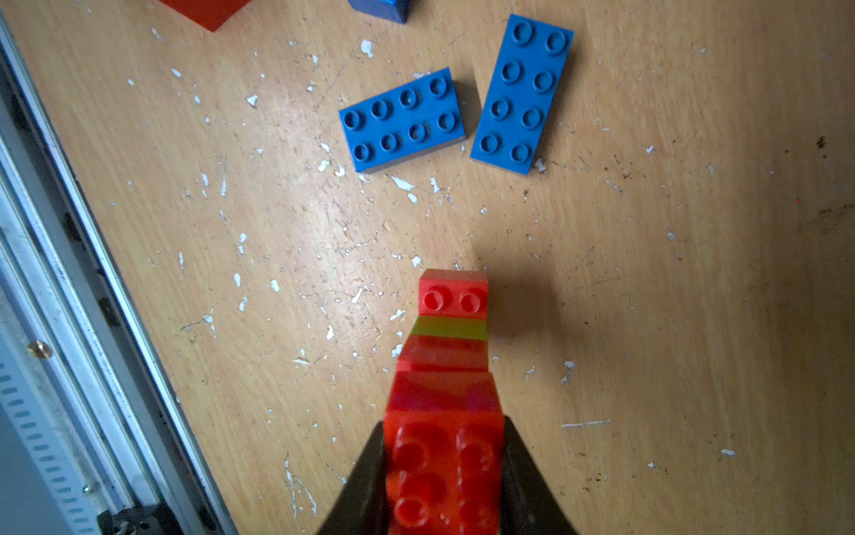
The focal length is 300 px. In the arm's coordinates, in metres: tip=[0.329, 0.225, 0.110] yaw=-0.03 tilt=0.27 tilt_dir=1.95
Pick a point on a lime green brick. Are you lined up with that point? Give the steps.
Lime green brick: at (432, 326)
Where the gripper would land: (434, 436)
Gap right in the image ≈ -0.005 m
Gap up in the image ≈ 0.022 m
Image right, in the arm's axes = (cos(yaw), sin(yaw)) = (cos(-0.03), sin(-0.03)) = (1.000, -0.030)
Image up, in the arm's axes = (-sin(yaw), cos(yaw)) = (0.030, 1.000)
Move = gap right × image right + gap up × image up = -0.005 × (1.000, -0.030) + 0.022 × (0.030, 1.000) = (-0.004, 0.022) m
Goal = tip + move = (0.329, 0.225) + (-0.004, 0.022) = (0.325, 0.247) m
Length of the move = √((-0.004)² + 0.022²) = 0.022 m
Lined up (within 0.02 m)? 0.022 ≥ 0.02, so no
